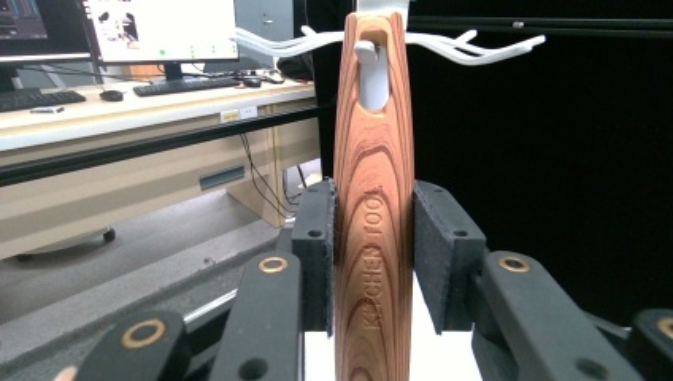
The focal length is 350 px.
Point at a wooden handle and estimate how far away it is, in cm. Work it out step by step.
Position in the image: (375, 138)
Edges: (338, 196), (411, 196)
Span in pixels = 411 - 338 = 73 px
Real span ≈ 2.2 cm
Distance = focal length · real span / span in pixels = 350 · 2.2 / 73 = 10.5 cm
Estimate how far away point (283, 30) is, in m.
4.652
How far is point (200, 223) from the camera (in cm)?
183.6
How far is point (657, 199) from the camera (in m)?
0.809
